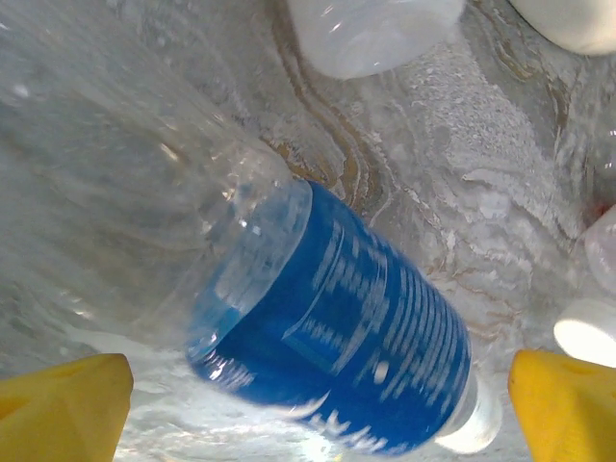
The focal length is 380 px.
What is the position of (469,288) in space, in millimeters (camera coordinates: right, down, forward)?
(81, 29, 195)

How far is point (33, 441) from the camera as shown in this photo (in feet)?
0.209

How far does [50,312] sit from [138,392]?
0.038 m

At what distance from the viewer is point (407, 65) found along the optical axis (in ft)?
0.583

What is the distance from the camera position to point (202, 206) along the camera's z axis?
136 millimetres

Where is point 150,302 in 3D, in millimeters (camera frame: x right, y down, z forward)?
(-55, 24, 129)

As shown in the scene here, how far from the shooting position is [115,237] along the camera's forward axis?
0.124m

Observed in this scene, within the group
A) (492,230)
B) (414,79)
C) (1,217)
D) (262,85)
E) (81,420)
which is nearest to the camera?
(81,420)

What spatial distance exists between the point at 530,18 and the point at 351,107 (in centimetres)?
13.4

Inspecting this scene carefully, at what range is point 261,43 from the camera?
14.6cm

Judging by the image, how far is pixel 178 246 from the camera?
133 mm

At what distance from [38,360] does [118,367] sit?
46 millimetres

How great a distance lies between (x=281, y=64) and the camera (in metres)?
0.150

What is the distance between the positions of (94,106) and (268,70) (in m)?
0.063

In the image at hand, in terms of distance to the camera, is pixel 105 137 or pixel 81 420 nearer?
pixel 81 420

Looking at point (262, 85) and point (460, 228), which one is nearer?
point (262, 85)

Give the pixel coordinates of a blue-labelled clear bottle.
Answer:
(356,337)

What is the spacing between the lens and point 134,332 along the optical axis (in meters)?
0.126
